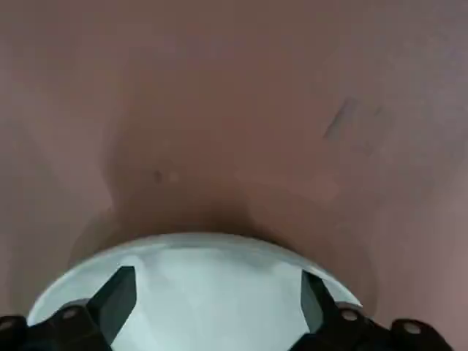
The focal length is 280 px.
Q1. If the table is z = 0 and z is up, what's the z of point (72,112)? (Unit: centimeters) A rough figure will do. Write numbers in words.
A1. Zero centimetres.

